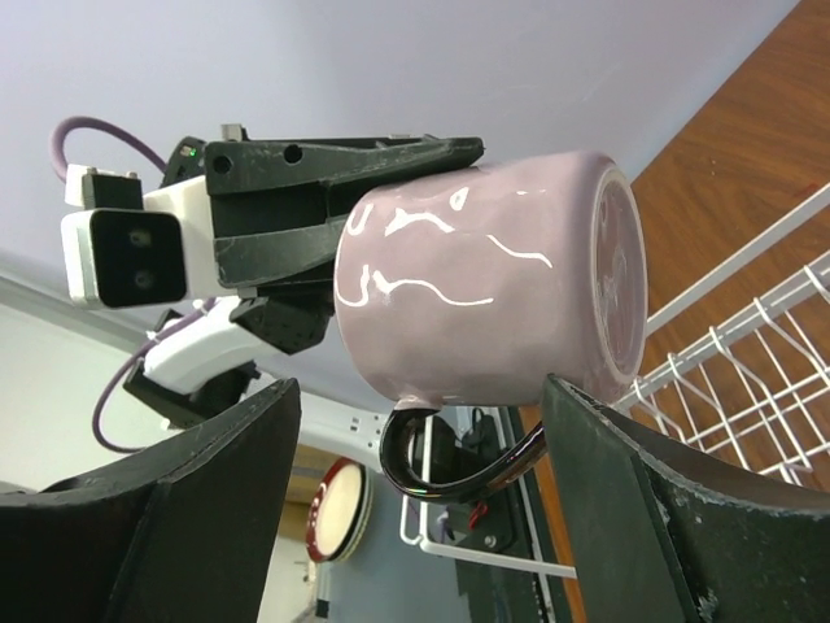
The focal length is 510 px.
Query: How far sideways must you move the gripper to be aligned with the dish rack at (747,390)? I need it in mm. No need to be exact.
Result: From here, 278 mm right.
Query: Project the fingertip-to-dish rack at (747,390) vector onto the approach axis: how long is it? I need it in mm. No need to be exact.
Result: 150 mm forward.
